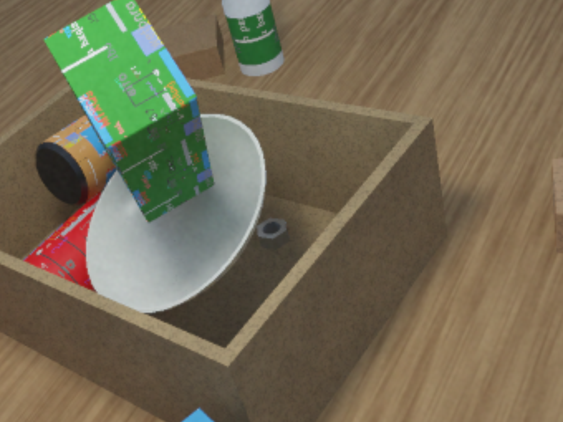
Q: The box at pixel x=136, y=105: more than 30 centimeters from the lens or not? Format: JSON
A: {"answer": true}
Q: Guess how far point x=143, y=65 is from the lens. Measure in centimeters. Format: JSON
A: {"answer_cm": 50.1}
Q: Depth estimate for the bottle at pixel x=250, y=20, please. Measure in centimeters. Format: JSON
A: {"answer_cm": 92.1}
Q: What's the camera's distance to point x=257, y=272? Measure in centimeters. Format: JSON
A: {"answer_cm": 69.7}
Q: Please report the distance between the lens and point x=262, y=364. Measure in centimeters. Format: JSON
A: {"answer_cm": 49.7}
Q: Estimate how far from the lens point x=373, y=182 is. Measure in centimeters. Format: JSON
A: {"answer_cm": 56.9}
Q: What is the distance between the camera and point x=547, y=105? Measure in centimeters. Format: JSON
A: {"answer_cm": 79.7}
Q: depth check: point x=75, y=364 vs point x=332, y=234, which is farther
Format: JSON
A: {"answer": "point x=75, y=364"}
